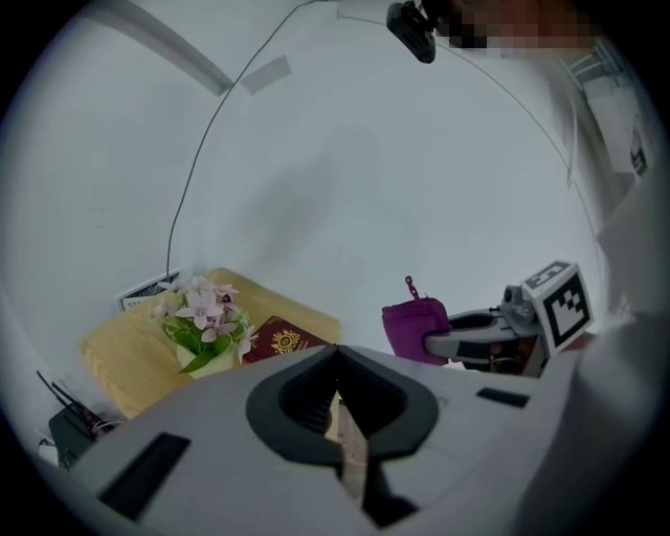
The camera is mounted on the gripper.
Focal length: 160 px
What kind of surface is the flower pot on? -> A light wooden surface
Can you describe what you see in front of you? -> A pot of pale pink flowers with green leaves stands on a light wooden surface, next to a dark red booklet with a gold emblem. To the right, another gripper with a black-and-white marker cube on it is by a purple pouch-like item. Behind them is a broad, plain white area with a thin dark cable running along it.
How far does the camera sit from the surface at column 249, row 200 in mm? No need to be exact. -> 547
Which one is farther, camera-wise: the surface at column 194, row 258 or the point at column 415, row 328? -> surface at column 194, row 258
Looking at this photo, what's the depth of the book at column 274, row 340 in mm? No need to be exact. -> 378
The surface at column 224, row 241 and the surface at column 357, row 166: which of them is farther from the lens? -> surface at column 224, row 241
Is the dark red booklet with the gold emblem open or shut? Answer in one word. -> Shut
